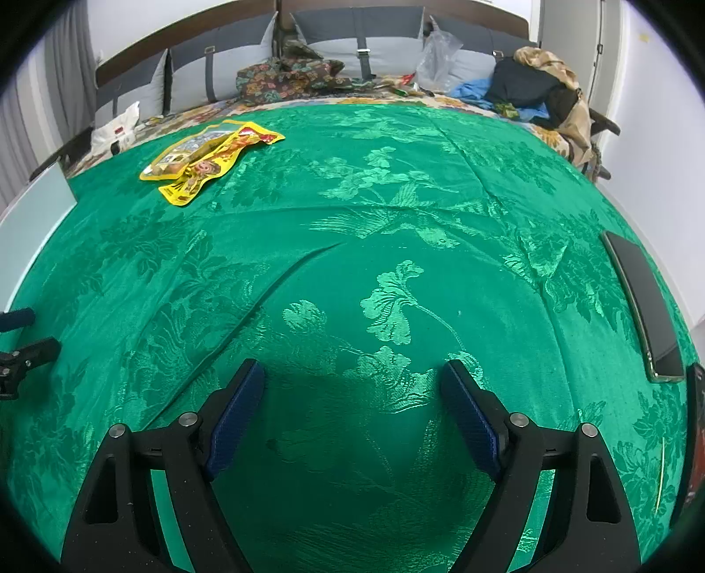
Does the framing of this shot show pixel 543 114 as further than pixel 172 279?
Yes

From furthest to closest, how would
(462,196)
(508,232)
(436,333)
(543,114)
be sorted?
(543,114) → (462,196) → (508,232) → (436,333)

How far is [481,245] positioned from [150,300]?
22.9 centimetres

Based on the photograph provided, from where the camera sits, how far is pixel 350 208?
19.7cm

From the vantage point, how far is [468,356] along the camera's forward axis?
12.3 cm

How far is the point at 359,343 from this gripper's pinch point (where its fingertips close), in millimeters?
12

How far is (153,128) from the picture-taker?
2.636 ft

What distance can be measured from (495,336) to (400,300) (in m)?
0.056

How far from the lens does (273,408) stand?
110mm

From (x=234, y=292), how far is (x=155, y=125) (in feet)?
4.141

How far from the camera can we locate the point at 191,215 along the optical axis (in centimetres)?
20.5

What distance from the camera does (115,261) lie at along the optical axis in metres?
0.176

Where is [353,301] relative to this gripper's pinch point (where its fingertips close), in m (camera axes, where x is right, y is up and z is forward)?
(0.002, 0.031, 0.016)

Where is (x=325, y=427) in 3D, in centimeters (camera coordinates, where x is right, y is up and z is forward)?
(-1.0, -5.8, 10.5)

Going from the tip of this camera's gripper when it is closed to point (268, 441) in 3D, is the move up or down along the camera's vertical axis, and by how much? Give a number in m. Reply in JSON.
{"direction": "down", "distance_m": 0.028}

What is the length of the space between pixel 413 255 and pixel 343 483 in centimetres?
13.2

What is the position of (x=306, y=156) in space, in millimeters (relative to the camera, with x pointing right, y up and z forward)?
(-45, 143, 260)

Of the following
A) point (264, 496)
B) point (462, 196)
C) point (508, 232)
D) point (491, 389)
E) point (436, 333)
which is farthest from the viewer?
point (462, 196)

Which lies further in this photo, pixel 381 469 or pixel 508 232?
pixel 508 232

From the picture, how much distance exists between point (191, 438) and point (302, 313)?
0.088 m

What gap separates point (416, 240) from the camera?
0.174 meters

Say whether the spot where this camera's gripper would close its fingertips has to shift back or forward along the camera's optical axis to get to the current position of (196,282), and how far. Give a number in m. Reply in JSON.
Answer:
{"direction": "forward", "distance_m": 0.026}

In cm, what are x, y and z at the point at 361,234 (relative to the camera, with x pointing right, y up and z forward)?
(0.9, 3.8, 17.8)

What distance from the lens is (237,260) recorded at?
166 millimetres

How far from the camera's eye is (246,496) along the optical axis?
0.085 m

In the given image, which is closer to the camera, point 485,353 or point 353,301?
point 485,353

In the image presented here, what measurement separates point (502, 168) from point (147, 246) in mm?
370
